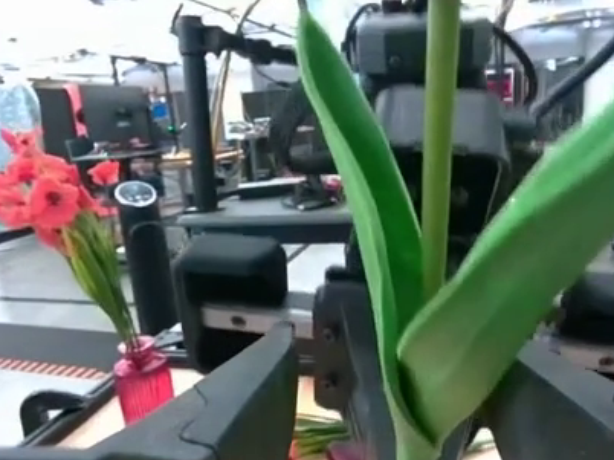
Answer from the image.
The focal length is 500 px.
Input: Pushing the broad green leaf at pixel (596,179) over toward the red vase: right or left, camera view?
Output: left
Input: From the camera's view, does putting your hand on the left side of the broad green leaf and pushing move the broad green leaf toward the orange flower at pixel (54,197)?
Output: no
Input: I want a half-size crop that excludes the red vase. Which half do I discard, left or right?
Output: left
